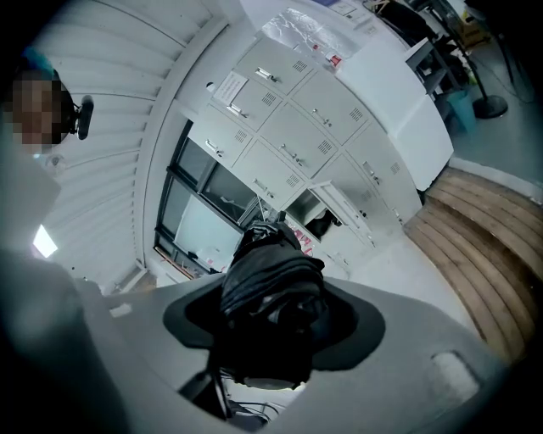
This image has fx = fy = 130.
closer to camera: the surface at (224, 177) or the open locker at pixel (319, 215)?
The open locker at pixel (319, 215).

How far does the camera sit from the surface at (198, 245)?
89.7 inches.

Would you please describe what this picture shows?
It is a tilted wide-angle view from a gripper camera, showing a bank of pale metal lockers with one door open, a window, a ribbed white ceiling, wooden steps on the right and a person with a blurred face at the upper left.

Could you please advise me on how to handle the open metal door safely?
Push it gently by its flat face, keeping clear of the hinge side and the closing edge so nothing gets pinched.

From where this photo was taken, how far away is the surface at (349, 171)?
27.7 inches.

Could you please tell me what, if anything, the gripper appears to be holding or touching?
Nothing that can be clearly seen.

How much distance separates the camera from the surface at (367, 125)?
22.3 inches.

